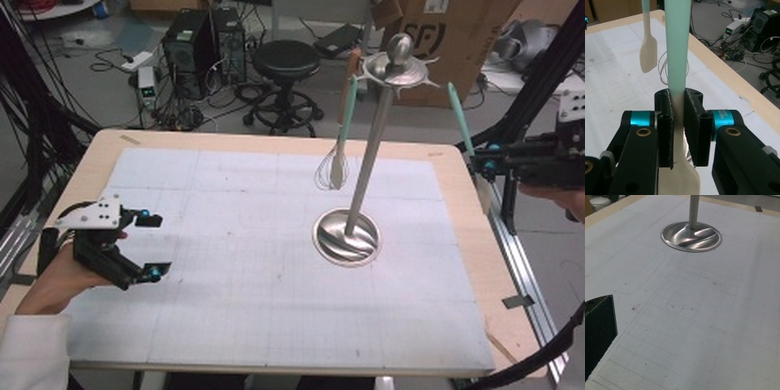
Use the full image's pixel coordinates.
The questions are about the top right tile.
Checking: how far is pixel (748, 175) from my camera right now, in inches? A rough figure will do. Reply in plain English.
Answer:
Depth: 2 in.
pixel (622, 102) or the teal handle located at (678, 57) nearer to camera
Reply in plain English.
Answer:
That would be the teal handle located at (678, 57).
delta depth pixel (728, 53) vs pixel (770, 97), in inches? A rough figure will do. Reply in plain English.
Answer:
The gap is 11 in.
